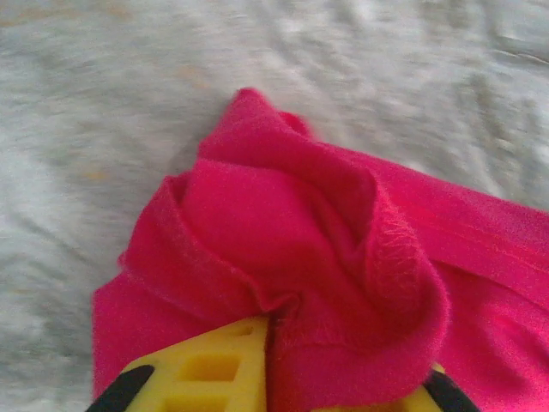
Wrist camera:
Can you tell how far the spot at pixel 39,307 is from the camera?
Its depth is about 13.8 centimeters.
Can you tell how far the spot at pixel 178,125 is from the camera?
Its depth is about 15.9 centimeters.
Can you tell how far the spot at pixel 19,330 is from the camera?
Its depth is about 13.6 centimeters.
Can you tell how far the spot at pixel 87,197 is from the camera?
Its depth is about 14.4 centimeters.
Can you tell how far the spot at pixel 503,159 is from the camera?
Its depth is about 26.4 centimeters.
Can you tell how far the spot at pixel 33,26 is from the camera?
Its depth is about 13.3 centimeters.
